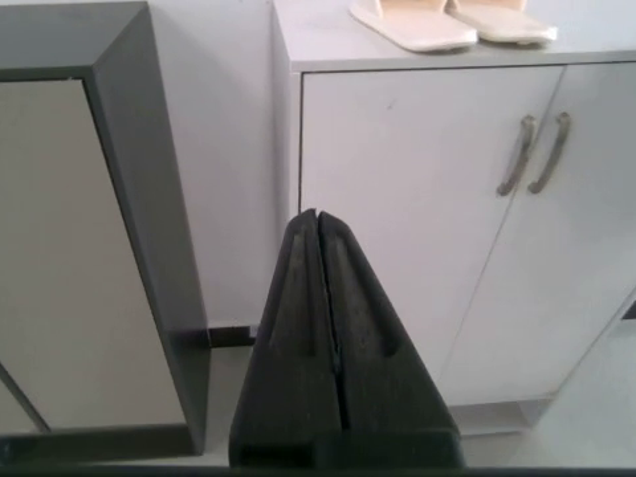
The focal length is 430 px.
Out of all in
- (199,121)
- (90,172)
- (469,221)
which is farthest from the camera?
(199,121)

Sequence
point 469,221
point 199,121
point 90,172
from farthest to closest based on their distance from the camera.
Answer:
point 199,121 > point 469,221 > point 90,172

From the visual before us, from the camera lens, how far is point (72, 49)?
0.41 metres

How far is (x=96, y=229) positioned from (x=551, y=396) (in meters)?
0.94

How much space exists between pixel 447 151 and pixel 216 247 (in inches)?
23.07

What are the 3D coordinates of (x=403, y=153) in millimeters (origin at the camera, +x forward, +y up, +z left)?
(505, 97, -96)

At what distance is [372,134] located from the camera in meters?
0.48

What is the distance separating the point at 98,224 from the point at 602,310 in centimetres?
82.0

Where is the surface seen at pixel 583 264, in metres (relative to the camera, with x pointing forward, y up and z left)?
(0.700, -0.041, -0.409)

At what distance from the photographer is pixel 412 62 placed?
43.5 cm

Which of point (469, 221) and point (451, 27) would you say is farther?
point (469, 221)

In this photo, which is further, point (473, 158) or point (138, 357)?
point (138, 357)

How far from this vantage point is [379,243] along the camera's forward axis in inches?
23.46

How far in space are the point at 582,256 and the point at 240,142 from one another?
593mm

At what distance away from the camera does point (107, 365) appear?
0.68 m

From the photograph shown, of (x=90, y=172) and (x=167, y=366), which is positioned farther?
(x=167, y=366)

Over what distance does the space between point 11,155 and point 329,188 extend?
34.7cm

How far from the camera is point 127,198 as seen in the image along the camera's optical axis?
479 millimetres

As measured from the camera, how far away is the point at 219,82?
724mm

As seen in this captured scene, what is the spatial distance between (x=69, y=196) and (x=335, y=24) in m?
0.37

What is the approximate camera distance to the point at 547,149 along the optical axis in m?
0.54

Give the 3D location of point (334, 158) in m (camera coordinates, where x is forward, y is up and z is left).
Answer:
(0.491, 0.090, -0.017)

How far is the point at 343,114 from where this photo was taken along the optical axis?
458 mm
